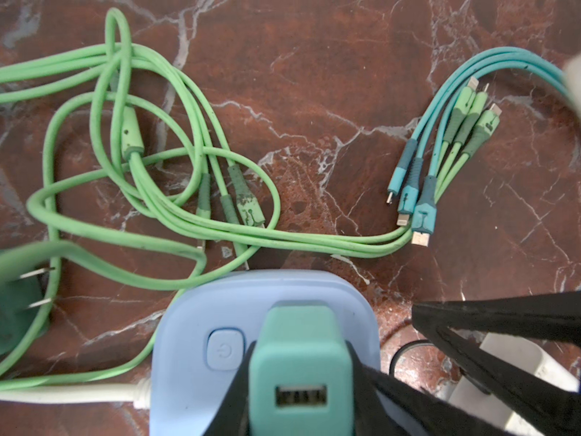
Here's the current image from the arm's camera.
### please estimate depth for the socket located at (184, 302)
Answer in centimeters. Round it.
10

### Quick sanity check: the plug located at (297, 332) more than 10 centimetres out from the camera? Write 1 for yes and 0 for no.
0

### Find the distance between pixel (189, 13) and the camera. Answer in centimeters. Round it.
14

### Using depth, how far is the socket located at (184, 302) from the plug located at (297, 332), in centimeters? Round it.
6

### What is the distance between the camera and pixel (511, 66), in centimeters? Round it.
14

